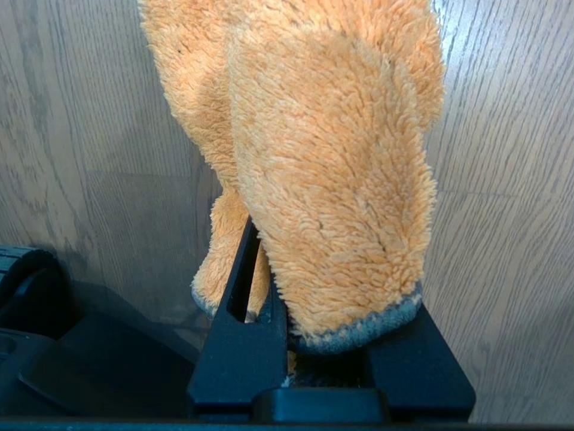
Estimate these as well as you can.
- the spot at (542, 300) depth value (meters): 0.457
- the spot at (465, 289) depth value (meters): 0.463
- depth to the spot at (162, 389) (meters): 0.409
- depth to the spot at (519, 87) (meters): 0.375
- closer: the spot at (9, 266) or the spot at (88, 407): spot at (88, 407)
- the spot at (9, 266) ↔ the spot at (465, 289) distance (meters): 0.505
- spatial distance the spot at (162, 389) to the spot at (542, 300) (meters): 0.443
